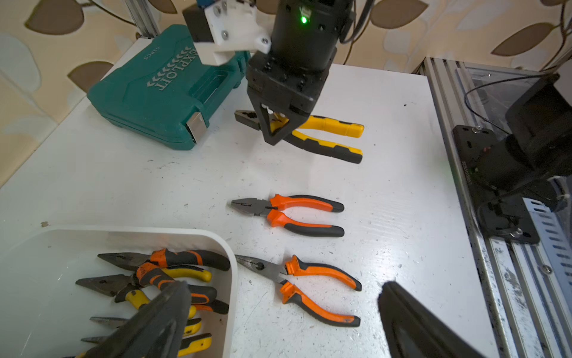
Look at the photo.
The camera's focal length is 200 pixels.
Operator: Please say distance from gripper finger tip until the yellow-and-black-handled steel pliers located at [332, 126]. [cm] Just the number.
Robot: 19.2
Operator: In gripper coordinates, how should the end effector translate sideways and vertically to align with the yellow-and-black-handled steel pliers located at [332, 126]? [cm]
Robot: 5.7 right, 2.9 up
